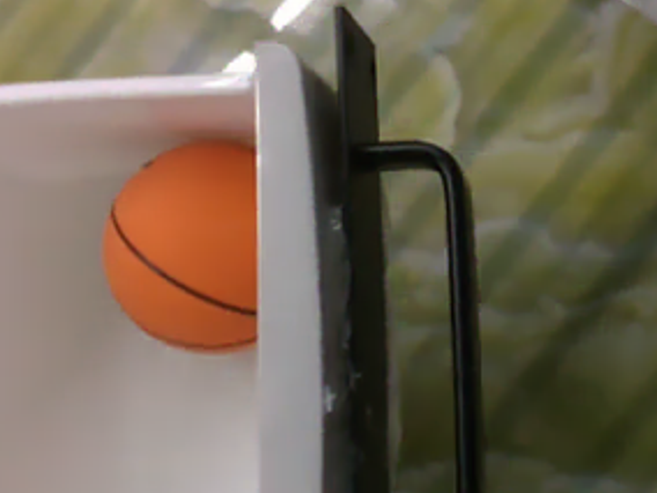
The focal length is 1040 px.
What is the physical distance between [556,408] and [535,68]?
0.138m

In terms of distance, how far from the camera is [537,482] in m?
0.406

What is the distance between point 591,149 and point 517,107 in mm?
35

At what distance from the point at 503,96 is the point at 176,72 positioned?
0.462 feet

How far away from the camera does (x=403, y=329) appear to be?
0.426 metres

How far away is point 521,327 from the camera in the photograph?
413 mm

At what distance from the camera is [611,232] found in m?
0.405

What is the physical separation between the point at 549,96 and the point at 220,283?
20.7 cm

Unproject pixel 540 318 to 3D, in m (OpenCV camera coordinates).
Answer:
(0.084, 0.029, 0.411)

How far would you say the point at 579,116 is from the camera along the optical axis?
0.412m

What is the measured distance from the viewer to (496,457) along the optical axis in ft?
1.353

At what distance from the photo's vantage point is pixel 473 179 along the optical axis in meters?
0.423

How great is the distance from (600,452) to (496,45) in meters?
0.170

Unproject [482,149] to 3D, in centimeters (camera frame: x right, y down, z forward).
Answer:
(6.2, -4.0, 42.3)

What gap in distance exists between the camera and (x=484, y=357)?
0.416m

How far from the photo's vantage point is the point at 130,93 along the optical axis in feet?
0.862

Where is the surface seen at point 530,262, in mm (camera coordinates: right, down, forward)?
(81, 7, 414)
